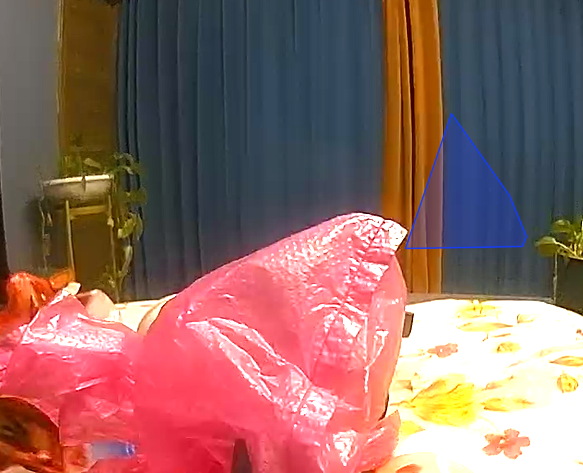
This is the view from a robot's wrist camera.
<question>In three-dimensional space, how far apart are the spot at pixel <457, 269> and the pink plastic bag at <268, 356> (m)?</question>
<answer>3.10 meters</answer>
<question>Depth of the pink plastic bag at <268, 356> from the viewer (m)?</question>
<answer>0.11 meters</answer>
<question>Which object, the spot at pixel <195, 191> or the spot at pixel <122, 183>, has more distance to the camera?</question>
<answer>the spot at pixel <195, 191></answer>
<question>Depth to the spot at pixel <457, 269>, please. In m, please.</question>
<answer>3.03 meters</answer>
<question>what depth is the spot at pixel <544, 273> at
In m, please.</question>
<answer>2.95 meters</answer>
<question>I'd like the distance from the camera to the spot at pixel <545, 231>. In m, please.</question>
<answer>2.93 meters</answer>
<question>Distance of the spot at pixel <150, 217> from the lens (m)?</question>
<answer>3.17 meters</answer>
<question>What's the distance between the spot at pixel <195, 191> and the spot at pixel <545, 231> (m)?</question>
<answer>2.22 meters</answer>
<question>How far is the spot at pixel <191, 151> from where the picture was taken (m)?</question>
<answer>3.11 meters</answer>
